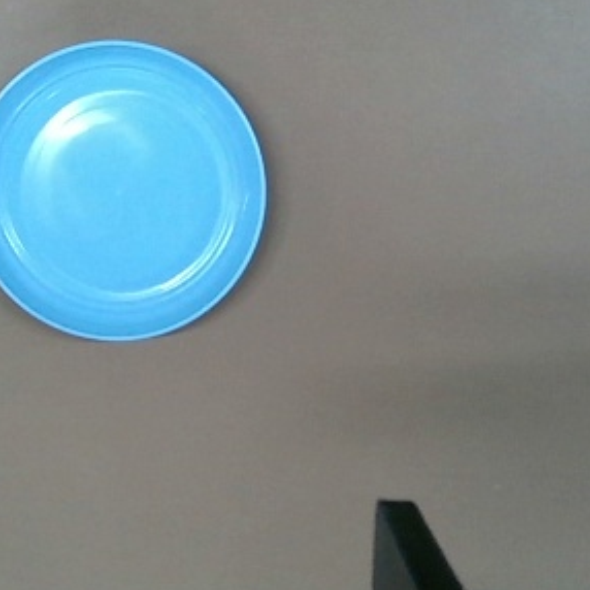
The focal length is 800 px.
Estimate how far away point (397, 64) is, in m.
0.542
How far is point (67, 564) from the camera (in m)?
0.581
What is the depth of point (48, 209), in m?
0.546
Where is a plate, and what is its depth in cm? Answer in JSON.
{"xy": [114, 174], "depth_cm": 54.3}
